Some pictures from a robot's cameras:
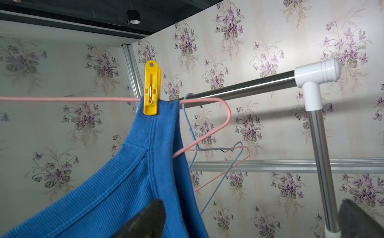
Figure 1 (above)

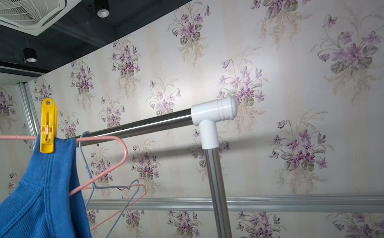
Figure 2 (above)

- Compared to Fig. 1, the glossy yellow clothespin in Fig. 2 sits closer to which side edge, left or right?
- left
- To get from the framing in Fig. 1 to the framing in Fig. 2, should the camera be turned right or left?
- right
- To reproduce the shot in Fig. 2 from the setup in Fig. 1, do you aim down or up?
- up
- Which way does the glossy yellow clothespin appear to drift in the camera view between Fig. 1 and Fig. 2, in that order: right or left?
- left
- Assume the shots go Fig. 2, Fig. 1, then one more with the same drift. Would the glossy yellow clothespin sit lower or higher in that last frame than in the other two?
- higher
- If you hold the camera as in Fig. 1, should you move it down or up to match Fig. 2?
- up
